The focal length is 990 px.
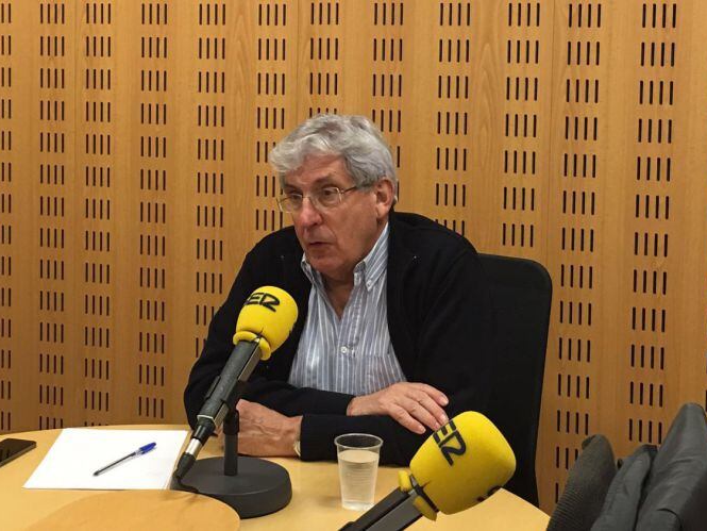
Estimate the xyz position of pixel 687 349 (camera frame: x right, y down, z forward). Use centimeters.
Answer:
(111, 28, 332)

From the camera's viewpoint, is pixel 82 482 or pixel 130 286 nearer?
pixel 82 482

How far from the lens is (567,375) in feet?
11.3

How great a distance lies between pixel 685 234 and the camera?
3.29 meters

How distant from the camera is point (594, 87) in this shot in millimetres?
3329

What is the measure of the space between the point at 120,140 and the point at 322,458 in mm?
1996

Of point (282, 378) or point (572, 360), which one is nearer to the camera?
point (282, 378)

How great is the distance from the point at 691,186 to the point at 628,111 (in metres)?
0.32

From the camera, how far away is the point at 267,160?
11.9ft

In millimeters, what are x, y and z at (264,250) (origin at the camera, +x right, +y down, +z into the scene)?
(-245, -41, 2727)

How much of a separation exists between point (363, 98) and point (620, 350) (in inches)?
48.9

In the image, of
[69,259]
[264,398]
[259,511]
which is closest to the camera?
[259,511]

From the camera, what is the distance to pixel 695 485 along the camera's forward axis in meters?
1.07

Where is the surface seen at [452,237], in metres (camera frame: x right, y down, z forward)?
(0.26, -0.07, 2.66)

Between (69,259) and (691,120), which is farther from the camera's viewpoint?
(69,259)

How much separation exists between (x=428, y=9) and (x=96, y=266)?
159cm

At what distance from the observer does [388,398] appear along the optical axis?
2241mm

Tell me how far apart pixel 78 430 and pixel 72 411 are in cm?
172

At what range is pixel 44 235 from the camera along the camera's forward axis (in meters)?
3.88

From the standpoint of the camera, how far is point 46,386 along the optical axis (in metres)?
3.95

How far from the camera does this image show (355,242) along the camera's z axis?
2.56 m

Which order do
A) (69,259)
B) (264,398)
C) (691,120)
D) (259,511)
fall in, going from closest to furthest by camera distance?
(259,511) → (264,398) → (691,120) → (69,259)

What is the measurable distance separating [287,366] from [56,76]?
1.86 m
